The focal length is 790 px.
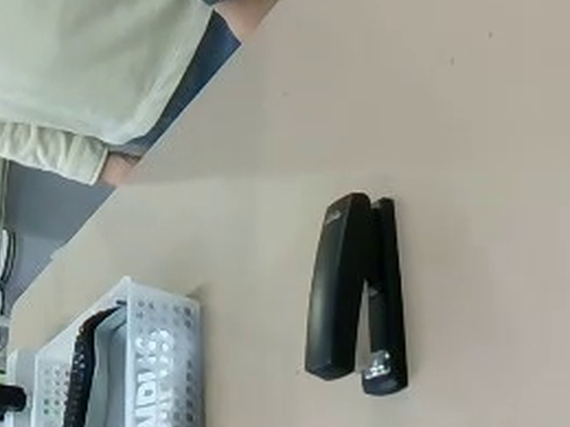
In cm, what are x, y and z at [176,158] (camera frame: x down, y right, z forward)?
(-5.7, -11.1, 81.5)

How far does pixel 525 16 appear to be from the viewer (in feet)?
1.406

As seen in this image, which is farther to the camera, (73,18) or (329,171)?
(73,18)

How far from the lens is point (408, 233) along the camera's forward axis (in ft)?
1.597

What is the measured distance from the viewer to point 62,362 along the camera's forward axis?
2.843 ft

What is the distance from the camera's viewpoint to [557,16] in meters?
0.406

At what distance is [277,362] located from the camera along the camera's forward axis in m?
0.580

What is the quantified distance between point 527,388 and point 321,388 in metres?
0.181

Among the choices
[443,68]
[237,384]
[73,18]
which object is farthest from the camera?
[73,18]

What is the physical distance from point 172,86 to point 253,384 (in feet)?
1.339

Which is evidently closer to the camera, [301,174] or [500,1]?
[500,1]

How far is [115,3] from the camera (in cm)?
80.0

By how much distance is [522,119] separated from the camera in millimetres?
420

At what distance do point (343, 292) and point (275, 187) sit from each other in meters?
0.194

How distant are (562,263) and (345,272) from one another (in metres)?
0.131

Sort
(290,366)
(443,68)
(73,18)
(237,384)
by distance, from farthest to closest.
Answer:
(73,18)
(237,384)
(290,366)
(443,68)

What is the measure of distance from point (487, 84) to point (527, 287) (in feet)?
0.400

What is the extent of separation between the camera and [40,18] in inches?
30.16

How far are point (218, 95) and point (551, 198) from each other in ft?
1.389

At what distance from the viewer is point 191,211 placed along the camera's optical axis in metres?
0.763

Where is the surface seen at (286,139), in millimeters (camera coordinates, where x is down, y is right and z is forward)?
(-59, 2, 633)

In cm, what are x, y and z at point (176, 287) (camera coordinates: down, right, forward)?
(7.2, -10.4, 75.7)

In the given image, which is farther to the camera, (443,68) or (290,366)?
(290,366)
